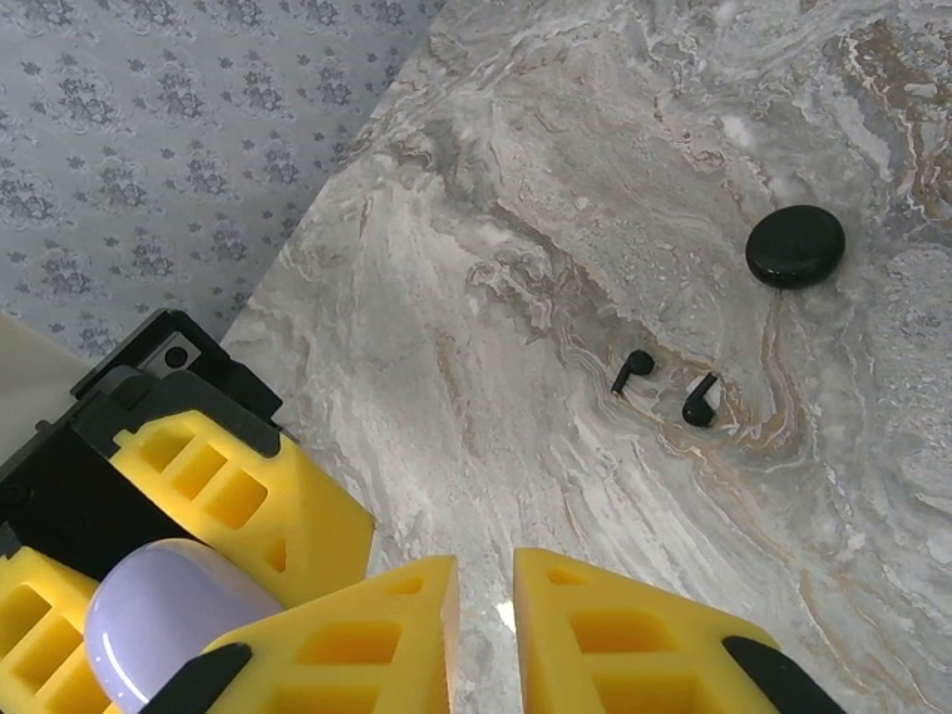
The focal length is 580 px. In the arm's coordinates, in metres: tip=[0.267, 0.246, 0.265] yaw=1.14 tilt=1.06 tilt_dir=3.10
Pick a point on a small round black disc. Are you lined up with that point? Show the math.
Small round black disc: at (798, 244)
Spot straight below the gripper: (784, 634)
Gap right in the image ~ 0.059 m
Gap up in the image ~ 0.189 m
Image right, in the arm's axes = (cos(yaw), sin(yaw)) = (cos(1.14), sin(1.14)) = (0.418, 0.909)
Image up, in the arm's axes = (-sin(yaw), cos(yaw)) = (-0.909, 0.418)
Move = gap right * image right + gap up * image up = 0.059 * (0.418, 0.909) + 0.189 * (-0.909, 0.418) = (-0.147, 0.133) m
Target = tip + move = (0.267, 0.246) + (-0.147, 0.133) = (0.120, 0.379) m
Length of the move = sqrt((-0.147)**2 + 0.133**2) = 0.198 m
Lined up (within 0.02 m)? 0.198 >= 0.02, so no
